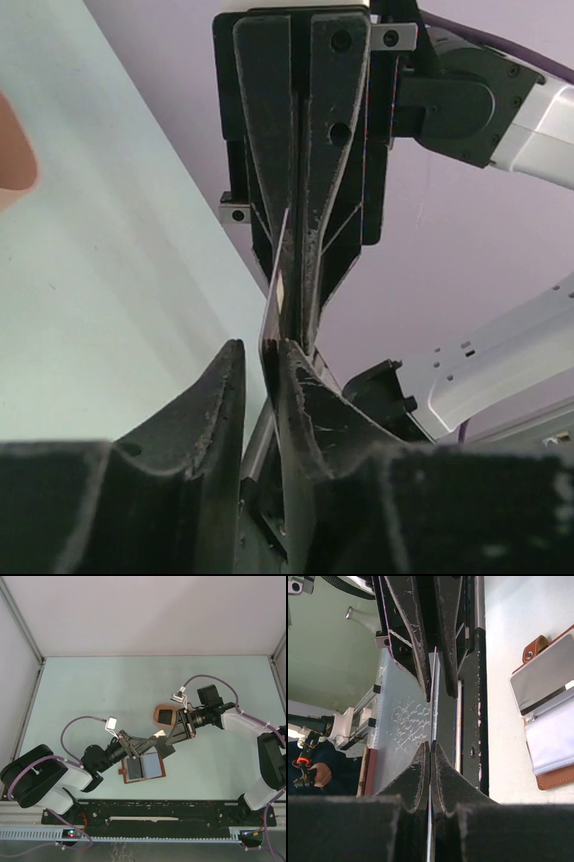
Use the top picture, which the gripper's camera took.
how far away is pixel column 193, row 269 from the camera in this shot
0.558 m
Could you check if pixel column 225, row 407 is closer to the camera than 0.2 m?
yes
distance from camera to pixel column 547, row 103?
0.290 m
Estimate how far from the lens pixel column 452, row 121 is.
0.278 m
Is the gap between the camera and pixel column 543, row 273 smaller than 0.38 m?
no
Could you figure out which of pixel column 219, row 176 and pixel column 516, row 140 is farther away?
pixel column 219, row 176
